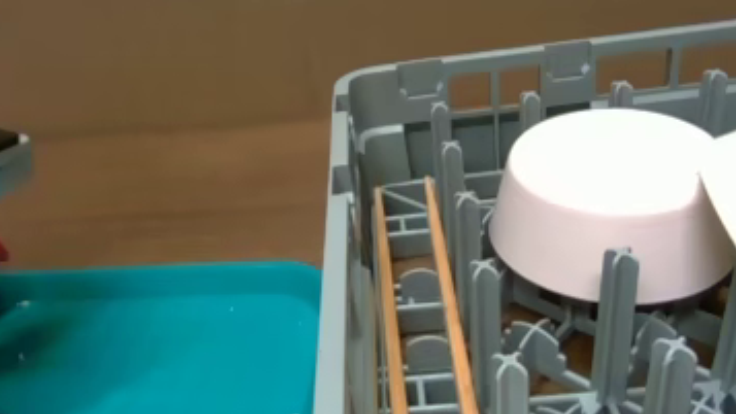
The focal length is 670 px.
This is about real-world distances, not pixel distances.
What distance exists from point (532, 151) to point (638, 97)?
14.8cm

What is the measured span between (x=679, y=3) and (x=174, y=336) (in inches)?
18.28

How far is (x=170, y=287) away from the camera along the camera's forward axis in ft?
1.366

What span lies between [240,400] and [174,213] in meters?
0.217

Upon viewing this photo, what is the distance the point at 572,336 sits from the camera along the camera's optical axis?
1.111ft

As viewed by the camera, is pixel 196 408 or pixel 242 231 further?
pixel 242 231

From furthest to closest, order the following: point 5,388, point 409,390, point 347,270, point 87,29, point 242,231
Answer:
1. point 87,29
2. point 242,231
3. point 5,388
4. point 409,390
5. point 347,270

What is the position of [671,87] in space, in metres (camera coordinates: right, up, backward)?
(0.192, 0.076, -0.431)

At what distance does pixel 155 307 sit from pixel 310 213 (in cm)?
13.1

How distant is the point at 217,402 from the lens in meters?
0.335

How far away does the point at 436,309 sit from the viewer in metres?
0.357

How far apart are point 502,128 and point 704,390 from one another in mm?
210

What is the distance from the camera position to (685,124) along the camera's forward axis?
32.2cm

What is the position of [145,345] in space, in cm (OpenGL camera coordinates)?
(-12.8, -7.9, -37.9)

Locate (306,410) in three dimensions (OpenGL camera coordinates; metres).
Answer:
(-0.030, -0.099, -0.322)

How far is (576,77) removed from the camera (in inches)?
16.79

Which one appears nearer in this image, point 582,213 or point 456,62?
point 582,213

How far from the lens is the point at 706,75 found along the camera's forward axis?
1.347 ft

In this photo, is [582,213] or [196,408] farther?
[196,408]

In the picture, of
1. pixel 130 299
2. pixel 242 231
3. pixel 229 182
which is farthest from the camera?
pixel 229 182

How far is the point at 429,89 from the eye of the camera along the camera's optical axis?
43.4 cm

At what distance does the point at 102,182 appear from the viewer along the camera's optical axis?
1.883 ft

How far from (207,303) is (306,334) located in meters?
0.074
